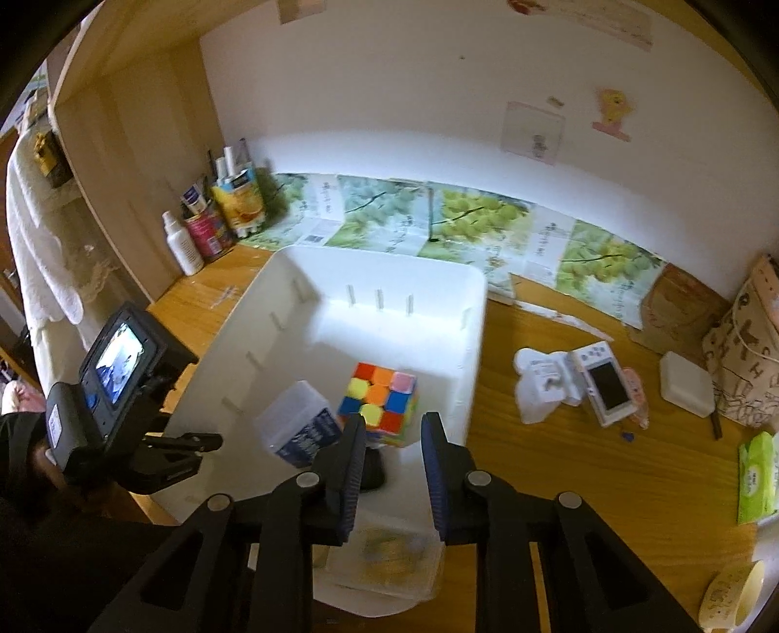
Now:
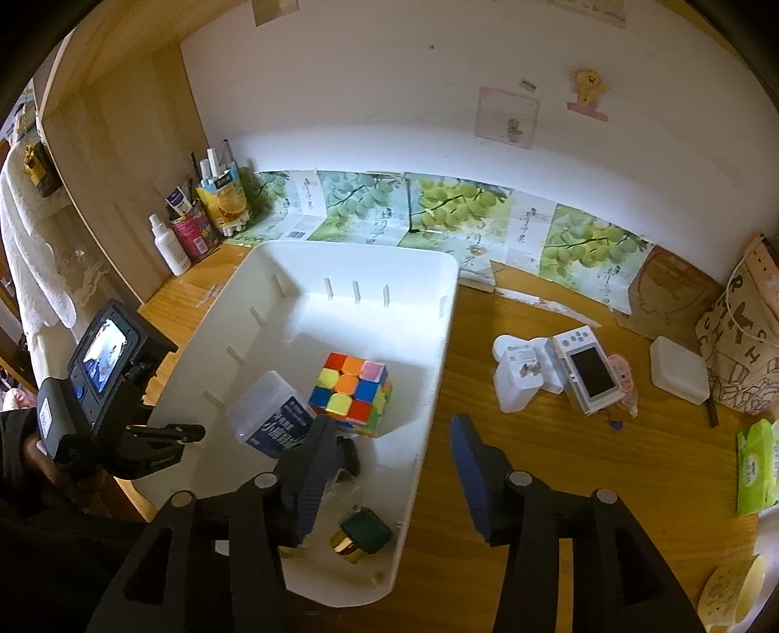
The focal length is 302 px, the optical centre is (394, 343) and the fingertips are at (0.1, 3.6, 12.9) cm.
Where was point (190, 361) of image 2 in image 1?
[209, 367]
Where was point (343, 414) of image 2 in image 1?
[375, 424]
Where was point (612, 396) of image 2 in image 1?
[626, 409]
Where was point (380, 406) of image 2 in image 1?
[409, 417]
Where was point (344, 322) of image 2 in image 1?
[366, 330]
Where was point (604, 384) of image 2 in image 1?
[619, 397]
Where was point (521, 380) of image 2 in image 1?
[545, 393]
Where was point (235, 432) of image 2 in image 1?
[264, 443]
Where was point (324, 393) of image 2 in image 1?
[353, 404]
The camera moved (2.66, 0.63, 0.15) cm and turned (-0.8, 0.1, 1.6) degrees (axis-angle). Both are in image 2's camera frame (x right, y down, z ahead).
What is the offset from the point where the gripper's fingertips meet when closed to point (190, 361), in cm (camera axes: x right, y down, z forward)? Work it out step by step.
In image 1: (209, 367)
Lens distortion: too large to triangulate
Depth by eye ≈ 26.1 cm
Right of the camera ≈ -21.2 cm
Down from the camera ≈ 1.8 cm
From the fingertips = (right, down, depth) - fingertips = (-21.2, 1.8, 26.1) - (0.1, 3.6, 12.9) = (-21.3, -1.8, 13.2) cm
Would closing now pinch that exact spot? no
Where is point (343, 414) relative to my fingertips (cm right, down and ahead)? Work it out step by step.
In image 1: (375, 424)
Lens distortion: small
Without the rotation = (375, 424) rotated by (0.8, -0.1, -1.6) degrees = (377, 420)
Shift in x = 377 - 343 = 34 px
Pixels from centre = 377 - 394 = -17 px
Depth = (focal length · move right - pixels from centre · move ahead) / shift = (302 · 2.66 - (-17) · 0.15) / 34 = (803.32 - (-2.55)) / 34 = 805.87 / 34 = 23.7 cm
Right of the camera ≈ -4.1 cm
Down from the camera ≈ 5.7 cm
From the fingertips = (right, down, depth) - fingertips = (-4.1, 5.7, 23.7) - (0.1, 3.6, 12.9) = (-4.2, 2.1, 10.8) cm
Would closing now pinch that exact spot? no
